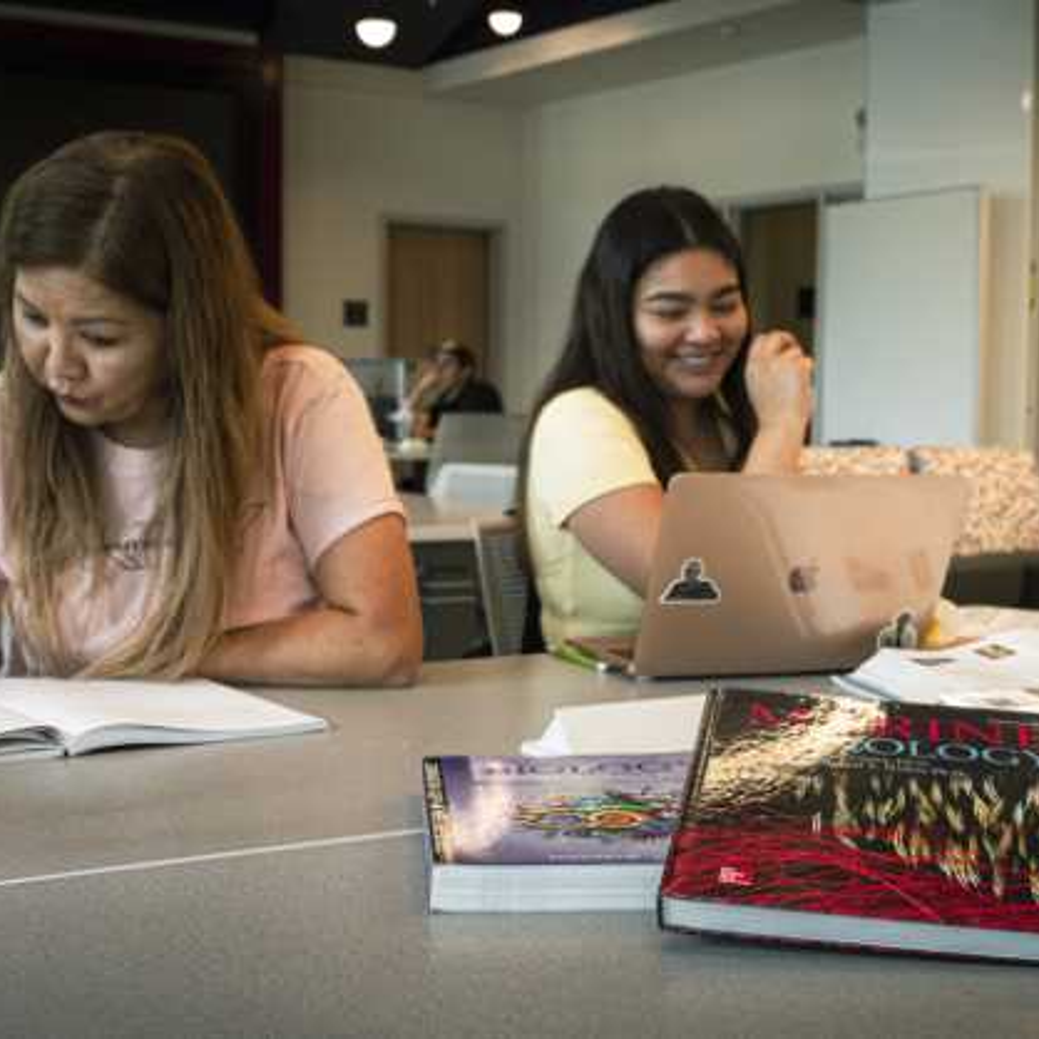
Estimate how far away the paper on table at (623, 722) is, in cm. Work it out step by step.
Opposite edges: (520, 744), (698, 731)
True size ≈ 14.6 cm
Apparent size = √((698 - 520)² + (744 - 731)²) = 178 px
Focal length ≈ 1620 px
Depth = focal length · true size / apparent size = 1620 · 14.6 / 178 = 132.9 cm
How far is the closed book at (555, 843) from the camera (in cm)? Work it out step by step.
Opposite edges: (424, 833), (675, 828)
True size ≈ 15.9 cm
Apparent size = √((675 - 424)² + (833 - 828)²) = 251 px
Depth = focal length · true size / apparent size = 1620 · 15.9 / 251 = 102.6 cm
